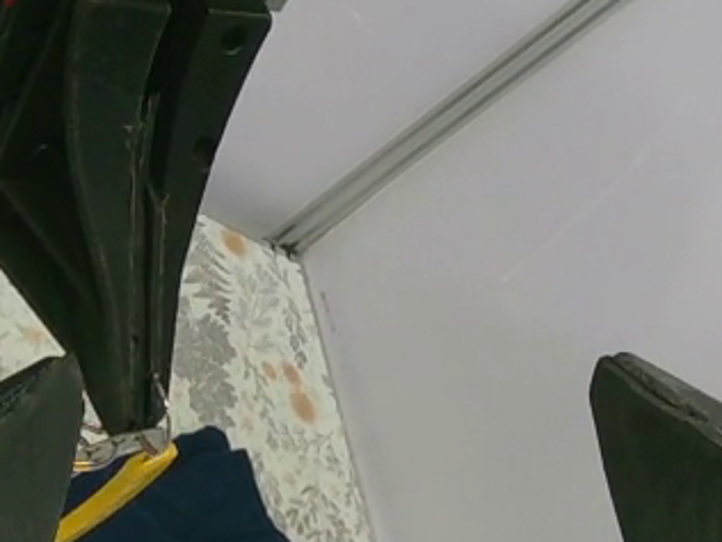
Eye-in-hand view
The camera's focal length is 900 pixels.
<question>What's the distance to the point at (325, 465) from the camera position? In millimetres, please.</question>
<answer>940mm</answer>
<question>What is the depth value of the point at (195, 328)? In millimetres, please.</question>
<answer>896mm</answer>
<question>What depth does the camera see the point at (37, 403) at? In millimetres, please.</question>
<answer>127mm</answer>
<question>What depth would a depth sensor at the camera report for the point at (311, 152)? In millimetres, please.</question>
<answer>1098mm</answer>
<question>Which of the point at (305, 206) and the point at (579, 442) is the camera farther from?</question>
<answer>The point at (305, 206)</answer>
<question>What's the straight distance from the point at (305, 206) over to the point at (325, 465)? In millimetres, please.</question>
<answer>370mm</answer>
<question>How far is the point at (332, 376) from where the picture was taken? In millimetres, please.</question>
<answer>1055mm</answer>
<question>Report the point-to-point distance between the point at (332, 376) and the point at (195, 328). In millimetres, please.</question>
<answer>217mm</answer>
